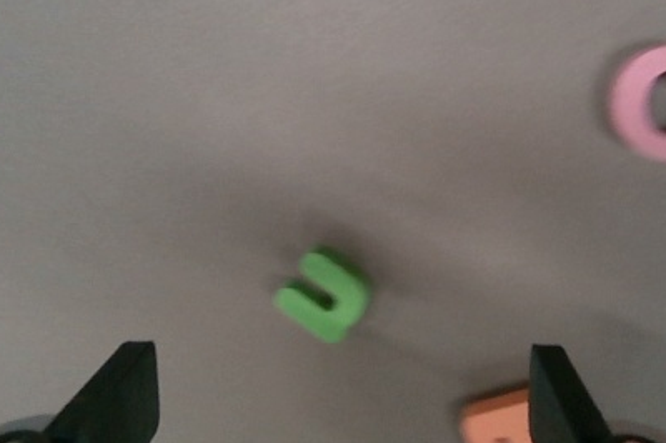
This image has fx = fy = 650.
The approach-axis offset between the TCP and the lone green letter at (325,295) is four centimetres.
